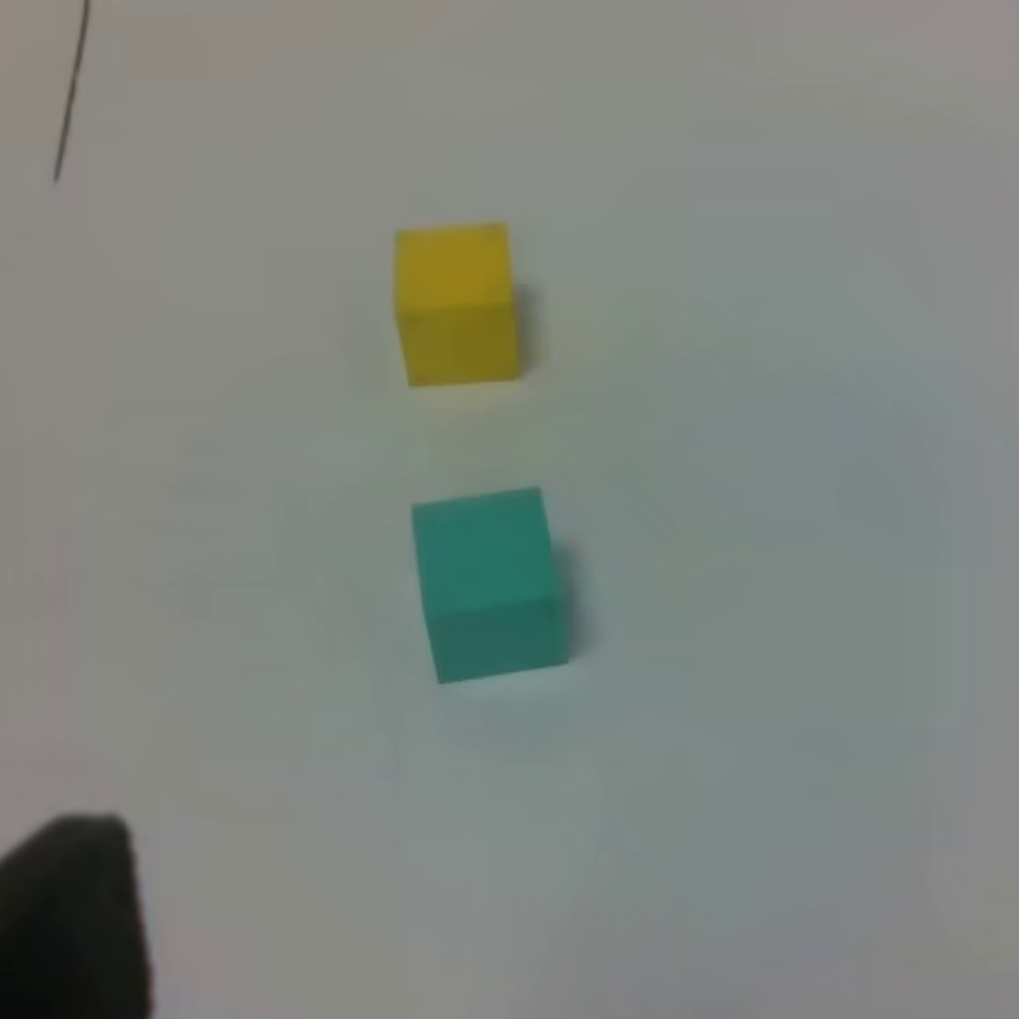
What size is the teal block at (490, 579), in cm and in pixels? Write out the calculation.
Actual span ≈ 5.2 cm
Endpoints: (478, 497), (505, 671)
Span in the image = √((505 − 478)² + (671 − 497)²) = 176 px
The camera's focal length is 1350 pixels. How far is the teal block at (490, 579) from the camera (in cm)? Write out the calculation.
Distance from the camera = focal length × actual span ÷ span in the image = 1350 × 5.2 ÷ 176 = 39.9 cm
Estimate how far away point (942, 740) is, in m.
0.392
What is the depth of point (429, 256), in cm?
46.8
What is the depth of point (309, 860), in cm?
37.3
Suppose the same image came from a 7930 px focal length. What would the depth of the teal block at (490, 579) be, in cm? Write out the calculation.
Distance from the camera = focal length × actual span ÷ span in the image = 7930 × 5.2 ÷ 176 = 234.3 cm
